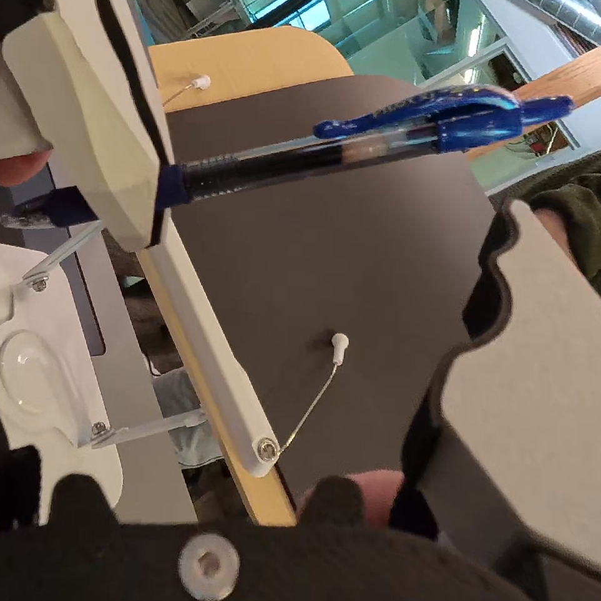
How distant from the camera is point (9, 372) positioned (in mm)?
340

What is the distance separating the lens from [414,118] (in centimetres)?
11.6

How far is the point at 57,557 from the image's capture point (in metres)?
0.051

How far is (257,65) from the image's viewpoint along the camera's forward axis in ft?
1.191

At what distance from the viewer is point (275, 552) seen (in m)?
0.056

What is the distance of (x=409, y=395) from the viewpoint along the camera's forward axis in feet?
1.205

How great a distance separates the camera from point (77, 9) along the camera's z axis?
9.8cm

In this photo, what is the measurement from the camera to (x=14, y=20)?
87 millimetres

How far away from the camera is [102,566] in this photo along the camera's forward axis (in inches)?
2.03
